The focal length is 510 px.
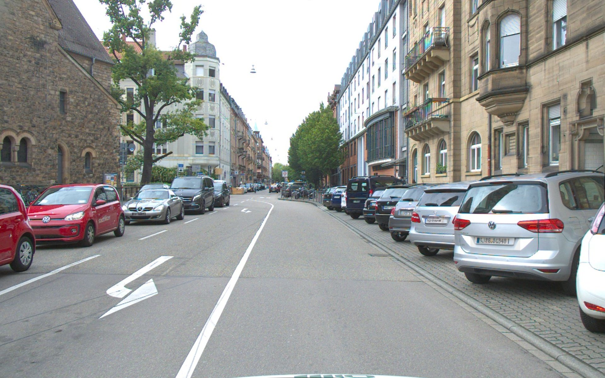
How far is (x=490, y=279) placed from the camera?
8.10 metres

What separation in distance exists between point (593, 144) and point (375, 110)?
37081mm

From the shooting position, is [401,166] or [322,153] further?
[322,153]

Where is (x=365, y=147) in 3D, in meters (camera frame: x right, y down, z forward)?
(6.77, -4.26, 59.60)

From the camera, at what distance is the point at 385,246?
43.7ft

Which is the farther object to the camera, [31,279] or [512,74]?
[512,74]

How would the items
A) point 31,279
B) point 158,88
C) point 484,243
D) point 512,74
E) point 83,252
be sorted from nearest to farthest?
point 484,243 < point 31,279 < point 83,252 < point 512,74 < point 158,88

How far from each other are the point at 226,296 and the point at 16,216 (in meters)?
3.99

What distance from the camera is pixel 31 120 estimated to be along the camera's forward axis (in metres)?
30.2

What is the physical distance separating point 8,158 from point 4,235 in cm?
2479

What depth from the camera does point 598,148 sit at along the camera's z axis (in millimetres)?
16302

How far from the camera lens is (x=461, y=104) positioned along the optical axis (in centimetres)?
2671

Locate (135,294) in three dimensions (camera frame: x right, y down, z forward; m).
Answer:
(-2.41, 1.45, 7.10)

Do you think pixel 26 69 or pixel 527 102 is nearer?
pixel 527 102

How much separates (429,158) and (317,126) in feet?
119

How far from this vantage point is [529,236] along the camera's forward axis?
6508mm

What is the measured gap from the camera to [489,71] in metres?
20.2

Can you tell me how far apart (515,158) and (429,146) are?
35.6 feet

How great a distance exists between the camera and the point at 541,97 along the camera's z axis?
60.0 feet

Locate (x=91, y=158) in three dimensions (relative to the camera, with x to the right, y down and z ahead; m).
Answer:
(-15.30, -1.88, 36.08)

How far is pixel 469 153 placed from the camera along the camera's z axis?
2599 cm

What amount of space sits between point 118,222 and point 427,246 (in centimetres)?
856

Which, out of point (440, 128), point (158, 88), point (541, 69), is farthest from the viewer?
point (158, 88)
